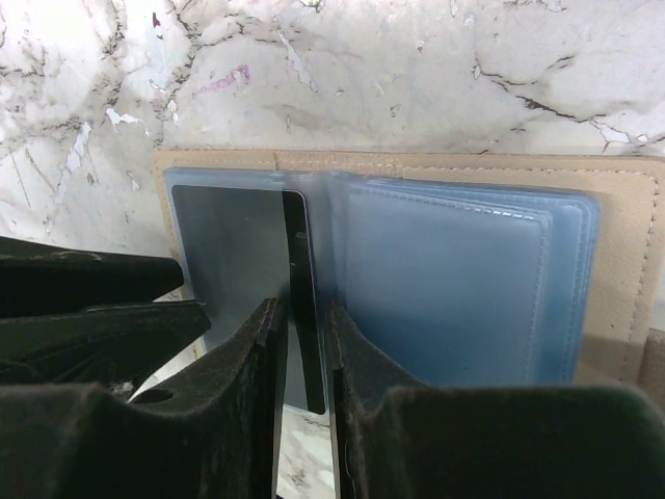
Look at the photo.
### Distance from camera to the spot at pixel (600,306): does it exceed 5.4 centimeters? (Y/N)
Y

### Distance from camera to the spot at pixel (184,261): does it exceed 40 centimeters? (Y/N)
N

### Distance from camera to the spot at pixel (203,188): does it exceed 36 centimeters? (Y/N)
N

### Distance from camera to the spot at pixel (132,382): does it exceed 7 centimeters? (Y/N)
Y

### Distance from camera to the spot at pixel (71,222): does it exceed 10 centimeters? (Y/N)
Y

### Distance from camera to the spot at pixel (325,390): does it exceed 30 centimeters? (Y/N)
N

